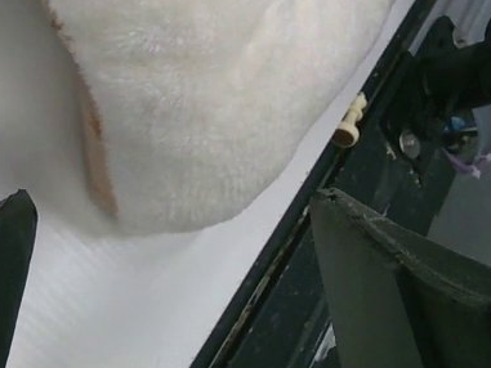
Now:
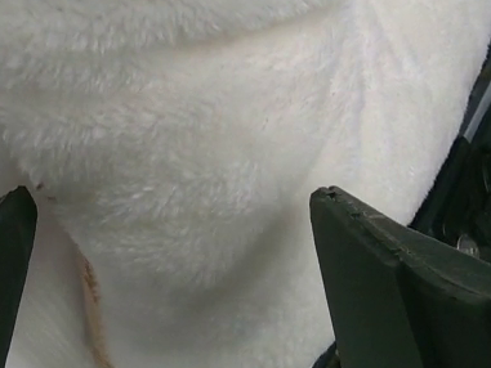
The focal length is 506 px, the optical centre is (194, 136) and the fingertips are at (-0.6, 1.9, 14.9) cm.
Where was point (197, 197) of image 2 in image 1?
[174, 37]
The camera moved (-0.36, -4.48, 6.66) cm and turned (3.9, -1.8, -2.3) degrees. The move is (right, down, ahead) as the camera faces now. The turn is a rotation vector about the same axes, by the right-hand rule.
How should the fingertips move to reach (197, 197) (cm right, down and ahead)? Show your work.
Same point in image 1: (174, 37)
Lens distortion: small
Without the rotation = (174, 37) rotated by (-3.9, 1.8, 2.3) degrees = (193, 72)
Disparity in y = 72 - 197 = -125 px
Pixels from centre = 72 - 136 = -64 px
Depth = (focal length * move down - pixels from centre * move ahead) / disparity = (506 * (-4.48) - (-64) * 6.66) / (-125) = (-2266.88 - (-426.24)) / (-125) = -1840.64 / (-125) = 14.7 cm
Right of the camera = (x - centre x) * depth / focal length = (197 - 194) * 14.7 / 506 = 0.1 cm
Down from the camera = (y - centre y) * depth / focal length = (197 - 136) * 14.7 / 506 = 1.8 cm
From the fingertips = (right, down, depth) - fingertips = (0.1, 1.8, 14.7) - (-0.6, 1.9, 14.9) = (0.7, -0.1, -0.2) cm
Between the fingers? yes
